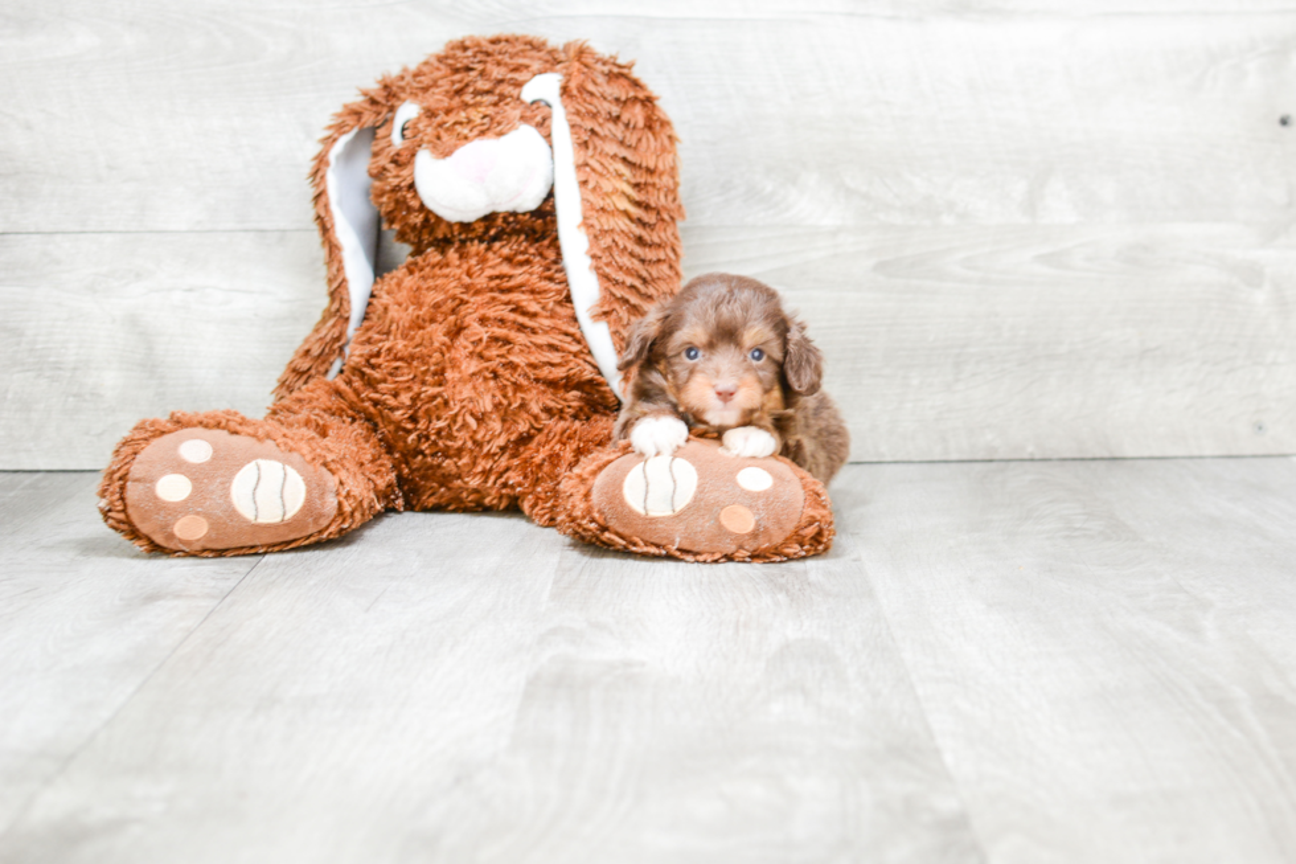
what depth is the puppy near (729, 377) at
Options: 40 inches | 71 inches
-> 40 inches
Guess how far the point at (405, 311) is from the lens.
Options: 89 inches | 24 inches | 46 inches | 174 inches
-> 46 inches
Work out how far the brown plush bunny near (448, 322) is from the camera's viewpoint.
Options: 45 inches | 26 inches
-> 45 inches
The point at (556, 380) and the point at (508, 733): which is further from the camera?
Options: the point at (508, 733) | the point at (556, 380)
-> the point at (556, 380)
